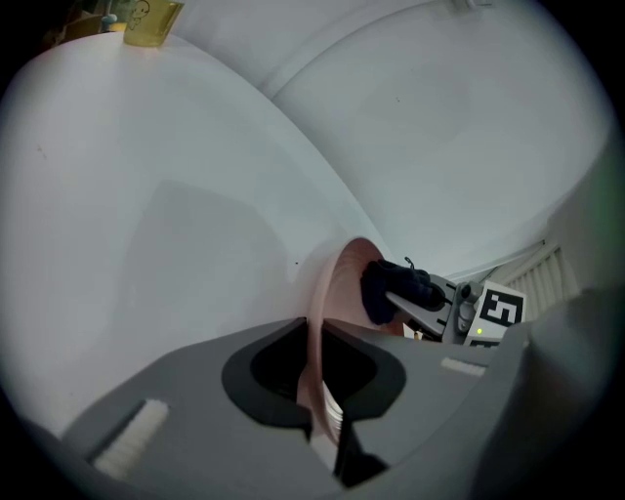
### Check whether the distance from the camera to point column 333, row 139 is below 20 centimeters.
a) No
b) Yes
a) No

### Estimate the camera's range to point column 181, row 189.
a) 4.1 centimeters
b) 14.5 centimeters
c) 27.5 centimeters
d) 7.7 centimeters
d) 7.7 centimeters

### Which is more close to camera, point column 230, row 163 or point column 434, row 184?
a) point column 434, row 184
b) point column 230, row 163
b) point column 230, row 163

### How long would a straight line from point column 194, row 312 to point column 272, row 263 be?
a) 6.9 centimeters
b) 3.3 centimeters
a) 6.9 centimeters

### Not the pixel distance, the real one: how far is point column 333, row 139 from point column 181, row 189?
a) 35.4 centimeters
b) 66.8 centimeters
a) 35.4 centimeters

### Distance from point column 195, row 233 to point column 230, row 163?
a) 7.6 centimeters
b) 10.8 centimeters
a) 7.6 centimeters

